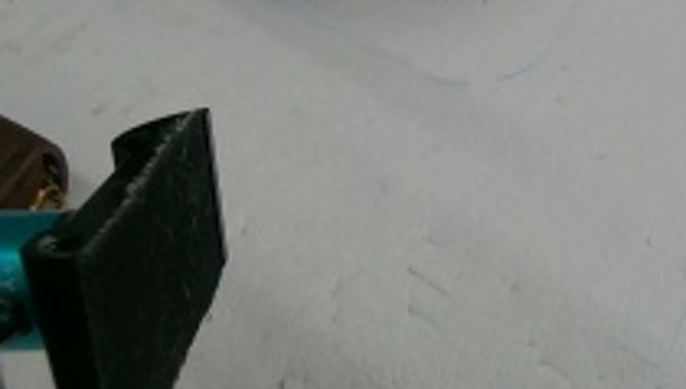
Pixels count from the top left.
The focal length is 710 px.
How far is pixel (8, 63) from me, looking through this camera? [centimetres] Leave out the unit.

21.0

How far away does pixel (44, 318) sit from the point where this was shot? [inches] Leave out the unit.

2.9

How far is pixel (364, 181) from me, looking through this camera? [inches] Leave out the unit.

7.6

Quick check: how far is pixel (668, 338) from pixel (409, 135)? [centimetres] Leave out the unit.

8.8

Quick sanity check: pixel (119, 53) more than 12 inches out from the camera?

no

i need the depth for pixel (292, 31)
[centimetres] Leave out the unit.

23.0

